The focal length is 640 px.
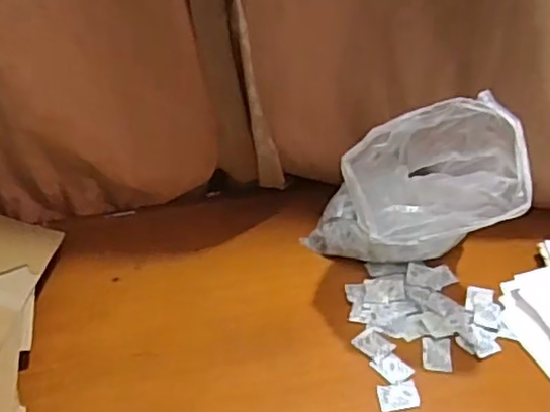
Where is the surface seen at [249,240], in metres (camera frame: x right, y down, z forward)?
(-0.033, 0.045, 0.823)

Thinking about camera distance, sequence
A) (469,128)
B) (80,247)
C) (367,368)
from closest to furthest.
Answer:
(469,128) → (367,368) → (80,247)

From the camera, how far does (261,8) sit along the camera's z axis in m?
0.637

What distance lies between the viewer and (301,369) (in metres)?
0.671

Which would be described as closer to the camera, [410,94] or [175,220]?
[410,94]

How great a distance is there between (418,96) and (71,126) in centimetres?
39.3

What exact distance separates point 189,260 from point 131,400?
0.206 metres

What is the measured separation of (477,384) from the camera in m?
0.644

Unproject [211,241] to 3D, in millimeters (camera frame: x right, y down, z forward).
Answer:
(-82, 47, 825)

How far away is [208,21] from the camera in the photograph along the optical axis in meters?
0.630

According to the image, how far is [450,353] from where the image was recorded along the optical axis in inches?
26.52

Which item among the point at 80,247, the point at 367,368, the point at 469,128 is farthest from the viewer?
the point at 80,247

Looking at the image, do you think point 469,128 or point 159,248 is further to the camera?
point 159,248

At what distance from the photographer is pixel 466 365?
66.5cm

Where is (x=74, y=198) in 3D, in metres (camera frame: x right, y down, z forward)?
(-0.265, -0.010, 0.840)

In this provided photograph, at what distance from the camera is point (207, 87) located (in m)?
0.694

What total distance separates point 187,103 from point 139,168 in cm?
11.4

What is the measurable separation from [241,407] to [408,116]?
1.081 feet

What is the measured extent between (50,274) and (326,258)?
33.1cm

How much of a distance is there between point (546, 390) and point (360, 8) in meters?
0.437

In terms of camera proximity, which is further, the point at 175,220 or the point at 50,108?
the point at 175,220

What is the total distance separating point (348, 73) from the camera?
2.452ft

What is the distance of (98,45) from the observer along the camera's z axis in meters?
0.661
